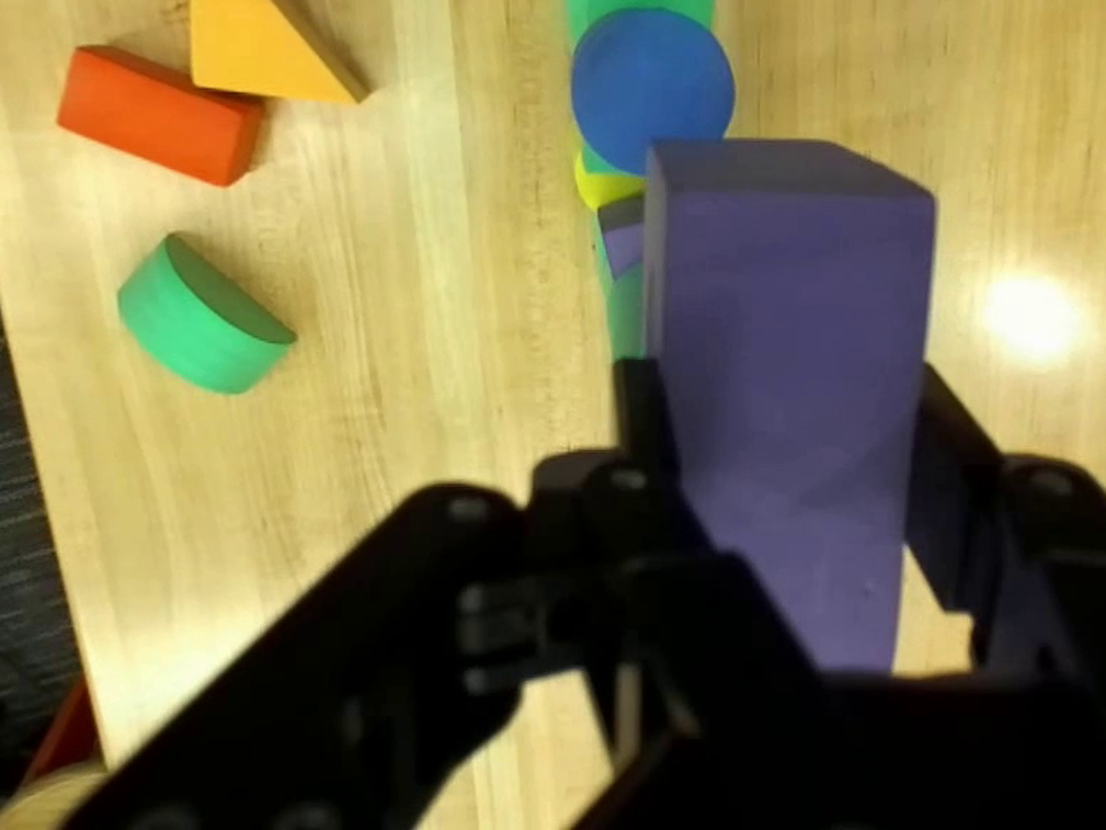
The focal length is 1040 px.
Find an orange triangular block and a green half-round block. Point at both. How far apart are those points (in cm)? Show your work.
Orange triangular block: pixel (258, 27), depth ≈ 45.2 cm
Green half-round block: pixel (201, 319), depth ≈ 48.4 cm
Difference across the image ≈ 13.2 cm
Depth difference = 48.4 - 45.2 = 3.2 cm
Total distance = sqrt(difference across the image^2 + depth difference^2) = sqrt(13.2^2 + 3.2^2) = 13.6 cm
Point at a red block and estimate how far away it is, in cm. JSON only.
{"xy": [161, 114], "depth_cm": 45.8}
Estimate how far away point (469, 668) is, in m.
0.116
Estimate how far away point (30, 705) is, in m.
1.488
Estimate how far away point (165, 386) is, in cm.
53.5
